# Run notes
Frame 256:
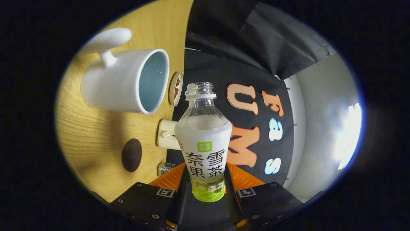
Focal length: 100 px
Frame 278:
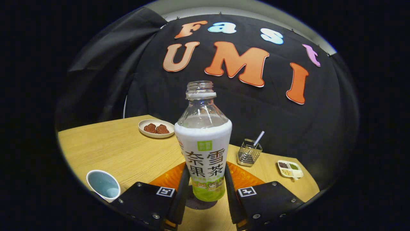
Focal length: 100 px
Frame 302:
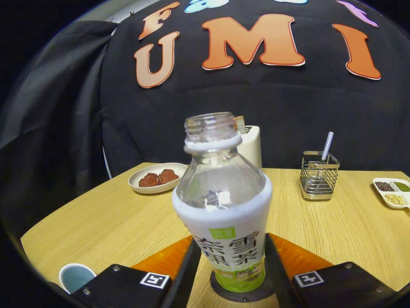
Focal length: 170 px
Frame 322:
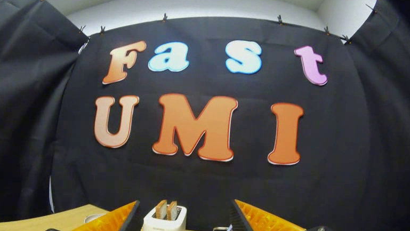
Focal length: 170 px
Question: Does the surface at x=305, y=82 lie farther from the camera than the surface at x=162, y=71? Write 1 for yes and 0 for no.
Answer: 0

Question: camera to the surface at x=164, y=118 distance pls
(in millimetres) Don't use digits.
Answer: Seven hundred sixty-one millimetres

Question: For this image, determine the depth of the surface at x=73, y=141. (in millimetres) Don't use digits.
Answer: Eight hundred twenty-nine millimetres

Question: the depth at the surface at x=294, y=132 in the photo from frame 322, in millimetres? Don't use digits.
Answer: Six hundred seventy-four millimetres

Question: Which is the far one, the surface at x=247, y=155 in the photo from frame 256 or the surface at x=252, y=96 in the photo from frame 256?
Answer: The surface at x=252, y=96 in the photo from frame 256

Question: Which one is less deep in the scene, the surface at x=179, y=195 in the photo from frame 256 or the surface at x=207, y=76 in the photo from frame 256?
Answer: The surface at x=179, y=195 in the photo from frame 256

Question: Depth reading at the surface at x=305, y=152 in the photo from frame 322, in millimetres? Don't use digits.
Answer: Six hundred forty-three millimetres

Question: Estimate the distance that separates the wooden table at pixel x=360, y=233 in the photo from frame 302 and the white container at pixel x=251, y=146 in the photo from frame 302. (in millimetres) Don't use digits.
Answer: Two hundred forty millimetres

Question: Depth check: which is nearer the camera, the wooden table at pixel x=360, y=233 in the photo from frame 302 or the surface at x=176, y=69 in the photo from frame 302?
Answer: The wooden table at pixel x=360, y=233 in the photo from frame 302

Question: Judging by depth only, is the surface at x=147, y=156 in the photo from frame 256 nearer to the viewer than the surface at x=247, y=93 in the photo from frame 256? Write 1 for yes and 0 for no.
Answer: 1

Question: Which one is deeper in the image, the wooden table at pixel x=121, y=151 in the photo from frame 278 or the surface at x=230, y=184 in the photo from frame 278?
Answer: The wooden table at pixel x=121, y=151 in the photo from frame 278

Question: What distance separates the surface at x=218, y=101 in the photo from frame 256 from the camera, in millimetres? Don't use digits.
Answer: Seven hundred sixty-nine millimetres

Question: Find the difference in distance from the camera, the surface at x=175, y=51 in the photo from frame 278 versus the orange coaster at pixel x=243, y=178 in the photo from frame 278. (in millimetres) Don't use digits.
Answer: Five hundred twenty-five millimetres

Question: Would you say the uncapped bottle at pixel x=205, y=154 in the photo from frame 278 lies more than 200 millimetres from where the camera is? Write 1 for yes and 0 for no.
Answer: 0

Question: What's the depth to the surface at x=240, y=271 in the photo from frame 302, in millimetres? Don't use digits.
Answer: Ninety millimetres

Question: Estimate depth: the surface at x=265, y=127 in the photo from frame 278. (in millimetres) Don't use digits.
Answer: Five hundred two millimetres

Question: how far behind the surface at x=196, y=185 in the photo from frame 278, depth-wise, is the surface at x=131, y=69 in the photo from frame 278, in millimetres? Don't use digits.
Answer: Five hundred eighty-four millimetres

